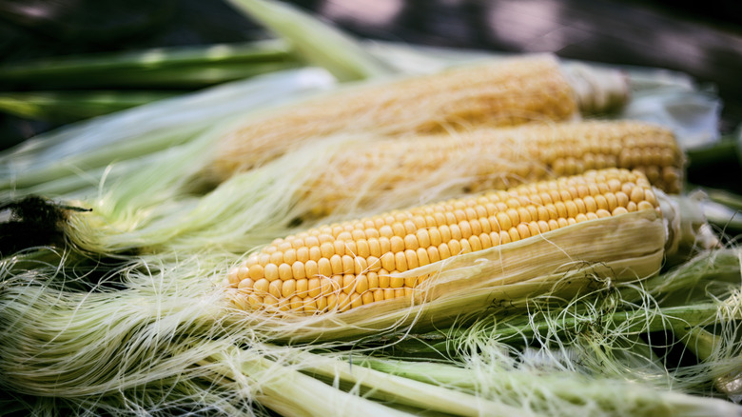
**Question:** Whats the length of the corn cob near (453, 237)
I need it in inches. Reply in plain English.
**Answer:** It's about 6.9 in long.

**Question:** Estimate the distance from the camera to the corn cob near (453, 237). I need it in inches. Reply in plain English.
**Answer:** Depth: 8.4 in.

